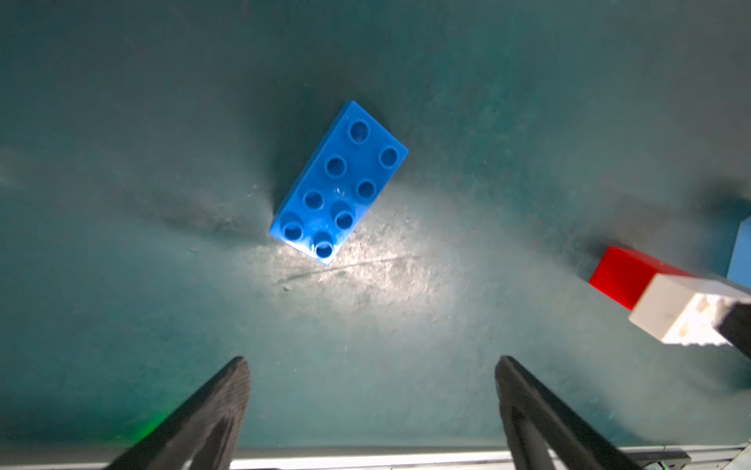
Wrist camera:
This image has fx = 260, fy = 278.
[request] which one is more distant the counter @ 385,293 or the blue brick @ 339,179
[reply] the counter
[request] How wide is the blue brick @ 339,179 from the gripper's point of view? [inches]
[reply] roughly 1.2 inches
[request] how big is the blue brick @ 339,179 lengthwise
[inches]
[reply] roughly 2.4 inches
